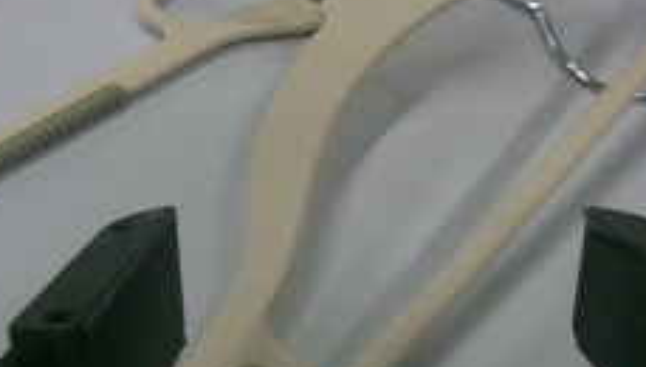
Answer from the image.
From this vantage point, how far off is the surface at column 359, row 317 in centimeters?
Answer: 13.9 cm
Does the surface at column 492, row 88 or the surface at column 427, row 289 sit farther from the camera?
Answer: the surface at column 492, row 88
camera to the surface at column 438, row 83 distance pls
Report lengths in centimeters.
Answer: 17.6 cm
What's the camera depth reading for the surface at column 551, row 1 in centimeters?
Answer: 19.3 cm
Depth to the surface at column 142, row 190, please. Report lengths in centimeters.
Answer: 15.8 cm
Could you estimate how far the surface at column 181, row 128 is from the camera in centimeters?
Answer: 16.8 cm
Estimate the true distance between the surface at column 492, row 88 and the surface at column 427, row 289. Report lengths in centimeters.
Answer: 6.5 cm
